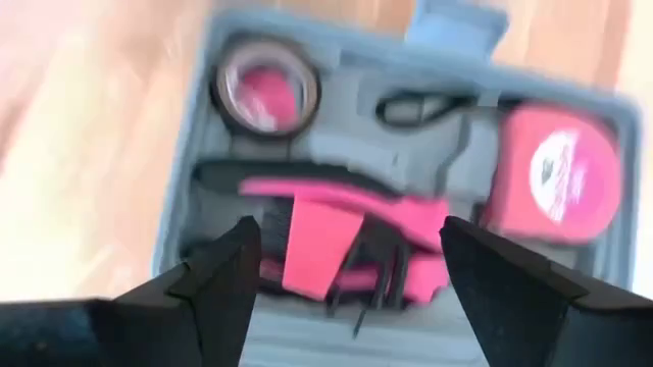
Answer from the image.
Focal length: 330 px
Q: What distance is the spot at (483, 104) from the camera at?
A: It's roughly 17.0 cm from the lens.
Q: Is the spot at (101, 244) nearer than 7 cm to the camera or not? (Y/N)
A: N
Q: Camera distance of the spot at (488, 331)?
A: That's 8.2 cm.
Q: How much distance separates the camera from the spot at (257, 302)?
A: 14.6 cm from the camera.
